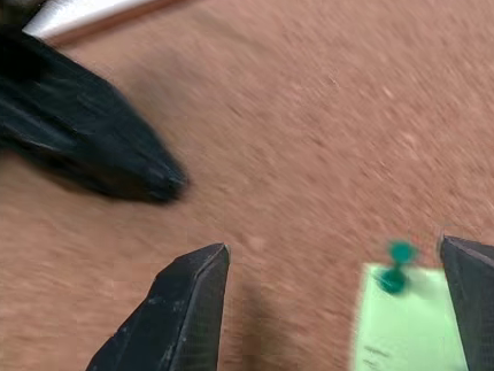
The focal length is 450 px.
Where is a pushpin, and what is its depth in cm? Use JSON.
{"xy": [395, 268], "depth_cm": 11.0}
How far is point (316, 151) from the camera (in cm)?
14.6
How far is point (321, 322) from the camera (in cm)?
10.7
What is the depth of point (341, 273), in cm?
11.5
